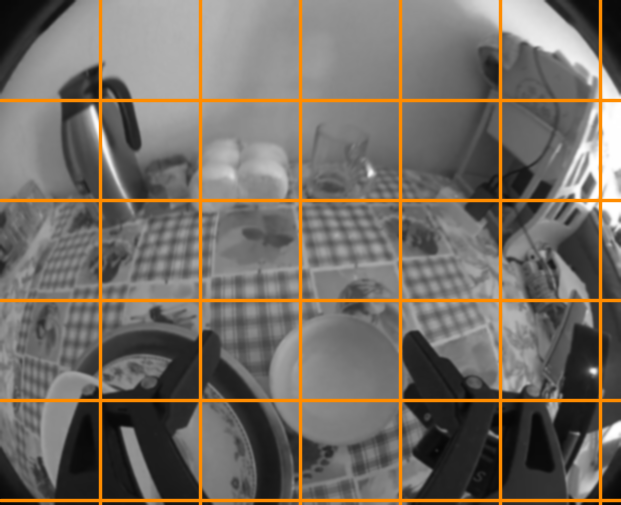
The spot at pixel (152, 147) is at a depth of 36.7 cm.
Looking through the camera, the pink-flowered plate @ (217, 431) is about 15.3 cm away.
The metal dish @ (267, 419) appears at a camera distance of 14.9 cm.
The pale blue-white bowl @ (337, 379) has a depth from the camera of 20.2 cm.
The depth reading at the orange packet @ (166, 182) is 31.3 cm.
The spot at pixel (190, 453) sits 13.9 cm from the camera.
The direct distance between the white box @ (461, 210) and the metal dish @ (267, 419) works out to 45.9 cm.
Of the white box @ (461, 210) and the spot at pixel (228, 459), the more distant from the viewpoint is the white box @ (461, 210).
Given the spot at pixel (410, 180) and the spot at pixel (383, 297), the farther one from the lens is the spot at pixel (410, 180).
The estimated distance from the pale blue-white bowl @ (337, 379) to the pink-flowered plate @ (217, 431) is 11.8 cm.
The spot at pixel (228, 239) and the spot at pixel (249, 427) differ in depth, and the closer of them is the spot at pixel (249, 427).
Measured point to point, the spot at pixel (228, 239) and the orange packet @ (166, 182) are 15.3 cm apart.
